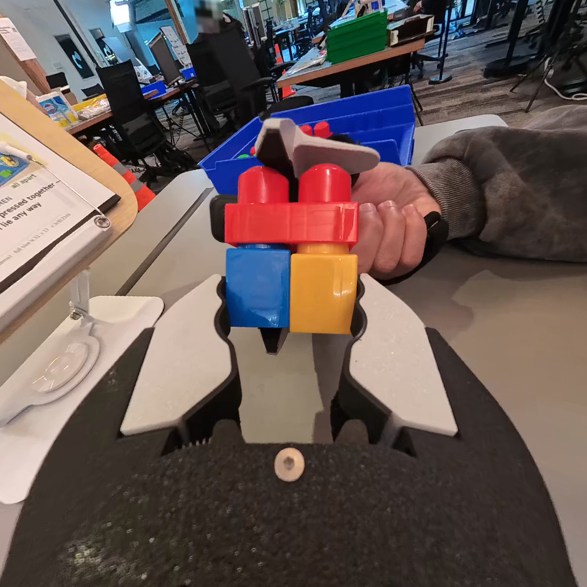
Checking: how far is the blue block at (257, 287) from the spot at (324, 7) (m)?
Answer: ~6.71m
Checking: how far is the spot at (124, 97) from the spot at (192, 53) (m)?
Answer: ~0.87m
Checking: how far is the spot at (542, 300) from the spot at (450, 55) (m)?
Answer: ~5.29m
Checking: how far is the spot at (134, 214) from the spot at (20, 490) (m)?
Answer: ~0.27m
Which is farther away in this picture, the blue block at (257, 287) or the spot at (20, 490)?
Answer: The spot at (20, 490) is farther.
How far does the spot at (134, 214) lie from the point of view of this shot (m)?
Answer: 0.27m, roughly.
